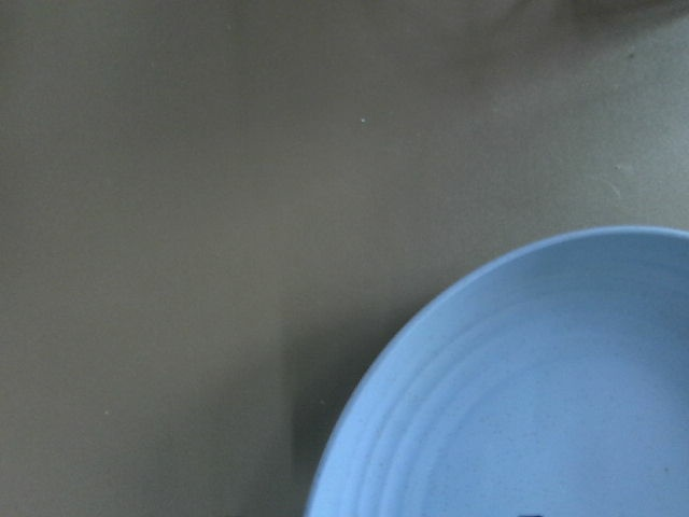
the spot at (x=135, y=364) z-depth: 0.170 metres
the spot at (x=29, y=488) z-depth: 0.163 metres
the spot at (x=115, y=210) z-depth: 0.172 metres
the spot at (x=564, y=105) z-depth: 0.198 metres
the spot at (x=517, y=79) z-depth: 0.196 metres
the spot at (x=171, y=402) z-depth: 0.171 metres
